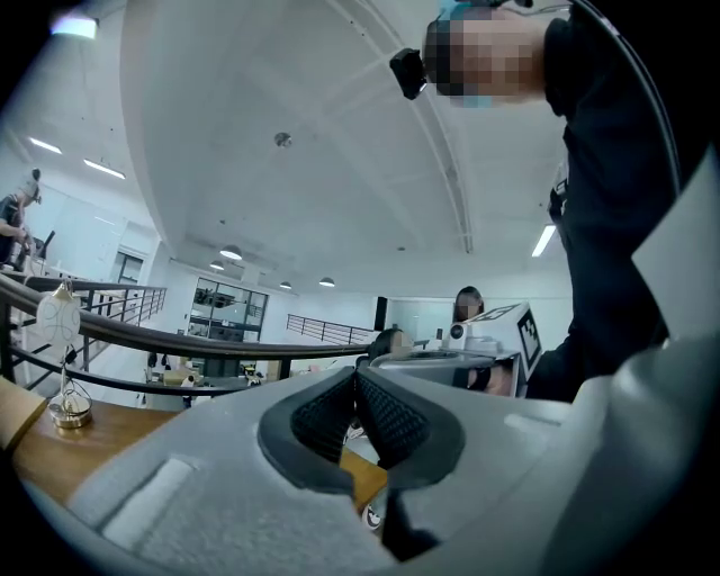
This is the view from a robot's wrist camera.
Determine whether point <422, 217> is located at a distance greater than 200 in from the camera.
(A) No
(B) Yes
(A) No
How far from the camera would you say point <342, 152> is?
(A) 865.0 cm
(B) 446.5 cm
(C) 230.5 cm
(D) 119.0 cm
(C) 230.5 cm
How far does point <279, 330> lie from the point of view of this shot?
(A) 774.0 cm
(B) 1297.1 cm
(A) 774.0 cm
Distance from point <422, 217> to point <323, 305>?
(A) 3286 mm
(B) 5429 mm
(B) 5429 mm
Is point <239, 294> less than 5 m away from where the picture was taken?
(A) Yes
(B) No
(B) No
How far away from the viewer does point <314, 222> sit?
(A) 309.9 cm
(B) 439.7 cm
(B) 439.7 cm
